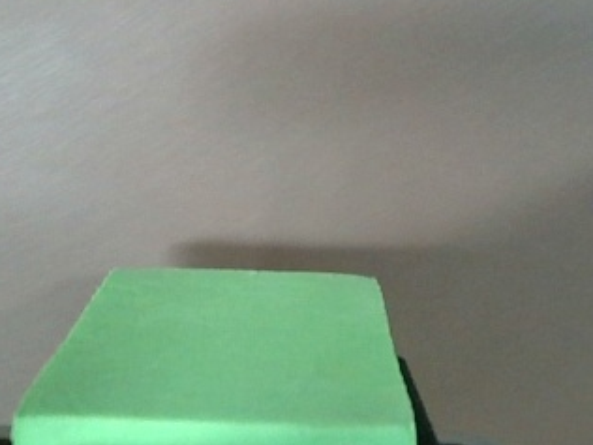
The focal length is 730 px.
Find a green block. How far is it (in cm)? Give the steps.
Position in the image: (231, 400)
Opposite edges: (14, 422), (411, 422)
Size in pixels = 411 - 14 = 397 px
Physical size: about 5.7 cm
Depth = focal length * physical size / size in pixels = 730 * 5.7 / 397 = 10.5 cm
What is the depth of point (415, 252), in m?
0.188
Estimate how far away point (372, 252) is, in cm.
18.8
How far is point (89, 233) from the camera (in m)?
0.188
